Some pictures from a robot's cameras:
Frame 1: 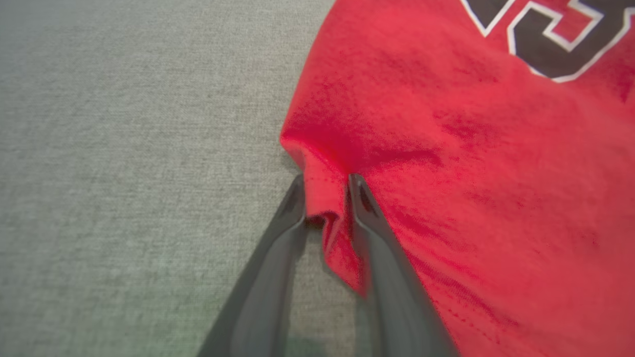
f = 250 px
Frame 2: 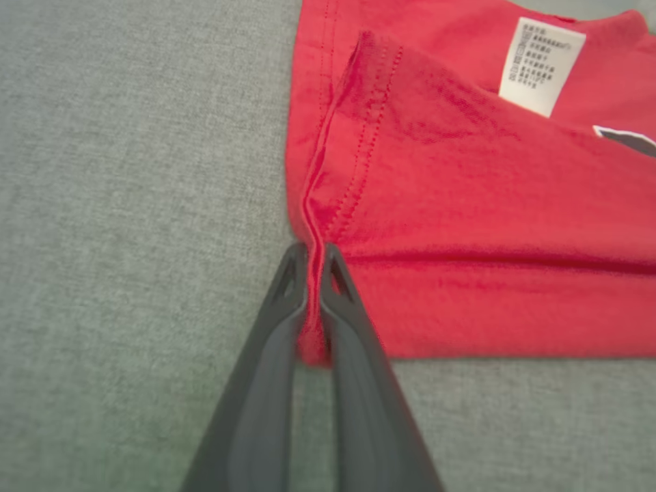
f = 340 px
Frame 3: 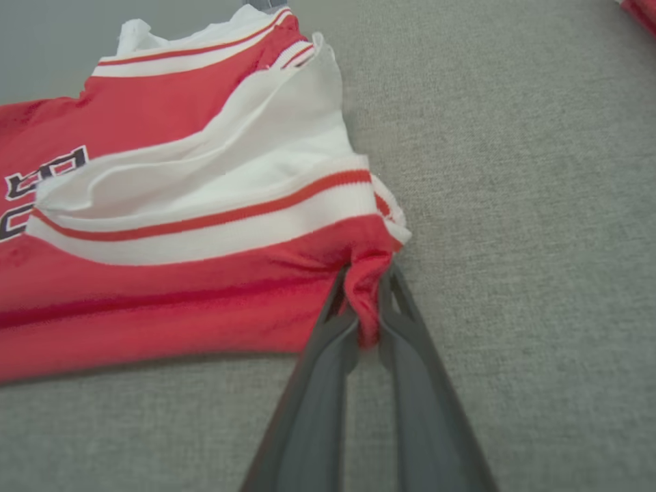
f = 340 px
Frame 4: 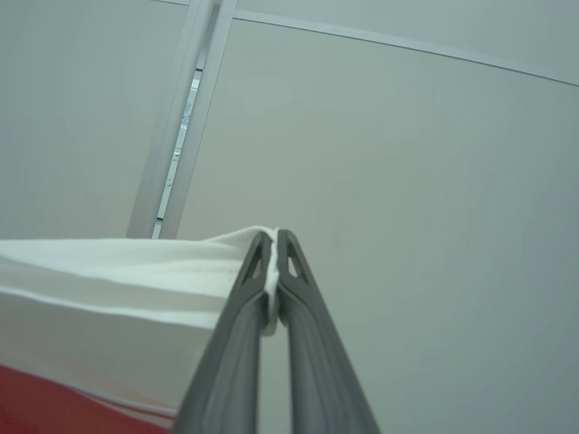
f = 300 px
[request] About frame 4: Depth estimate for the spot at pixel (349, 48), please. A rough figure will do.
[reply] approx. 48 cm
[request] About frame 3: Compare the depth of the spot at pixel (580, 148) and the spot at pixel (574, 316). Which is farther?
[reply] the spot at pixel (580, 148)
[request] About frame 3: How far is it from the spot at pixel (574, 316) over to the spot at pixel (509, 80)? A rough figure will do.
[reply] approx. 12 cm
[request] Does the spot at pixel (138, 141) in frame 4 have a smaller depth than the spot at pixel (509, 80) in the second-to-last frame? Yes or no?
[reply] no
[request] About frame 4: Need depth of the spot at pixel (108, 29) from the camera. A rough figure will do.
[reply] approx. 46 cm
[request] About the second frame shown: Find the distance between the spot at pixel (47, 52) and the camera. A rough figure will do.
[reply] approx. 12 cm
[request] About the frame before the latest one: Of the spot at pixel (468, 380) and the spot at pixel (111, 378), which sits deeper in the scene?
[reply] the spot at pixel (111, 378)
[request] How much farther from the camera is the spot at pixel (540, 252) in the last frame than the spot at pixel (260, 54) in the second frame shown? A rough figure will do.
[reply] 33 cm
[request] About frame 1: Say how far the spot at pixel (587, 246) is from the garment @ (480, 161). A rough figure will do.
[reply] approx. 5 cm
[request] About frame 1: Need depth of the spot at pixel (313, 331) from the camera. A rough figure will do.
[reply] approx. 7 cm
